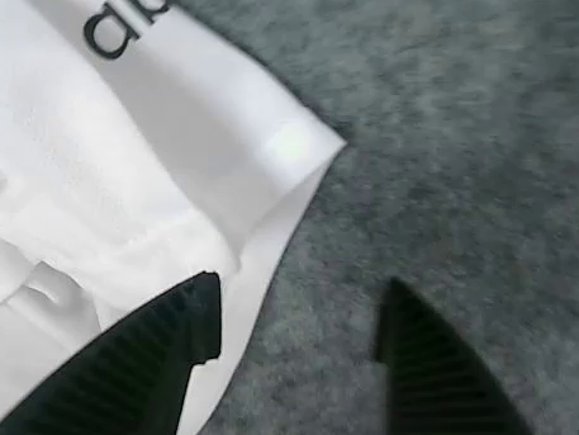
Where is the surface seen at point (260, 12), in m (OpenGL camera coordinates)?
(-0.009, 0.062, -0.171)

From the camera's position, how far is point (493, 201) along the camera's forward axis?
0.677ft

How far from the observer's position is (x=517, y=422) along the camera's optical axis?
8.7cm

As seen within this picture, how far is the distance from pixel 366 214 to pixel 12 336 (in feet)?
0.423

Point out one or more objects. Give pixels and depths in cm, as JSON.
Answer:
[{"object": "white shirt", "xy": [34, 146], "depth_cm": 16.4}]

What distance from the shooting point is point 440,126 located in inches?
7.62

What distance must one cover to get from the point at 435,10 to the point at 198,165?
0.089 metres

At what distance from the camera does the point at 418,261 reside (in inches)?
8.25

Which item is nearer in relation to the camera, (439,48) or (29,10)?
(29,10)

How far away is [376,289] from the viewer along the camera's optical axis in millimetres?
210

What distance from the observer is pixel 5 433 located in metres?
0.081

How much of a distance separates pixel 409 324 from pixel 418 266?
10.0cm

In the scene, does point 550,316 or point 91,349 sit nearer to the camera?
point 91,349

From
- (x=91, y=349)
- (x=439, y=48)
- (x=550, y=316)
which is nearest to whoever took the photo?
(x=91, y=349)

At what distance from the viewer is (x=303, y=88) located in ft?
0.595

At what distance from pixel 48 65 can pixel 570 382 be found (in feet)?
0.744

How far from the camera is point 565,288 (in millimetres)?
224

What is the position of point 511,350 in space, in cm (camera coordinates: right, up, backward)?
(8.6, -5.1, -22.9)
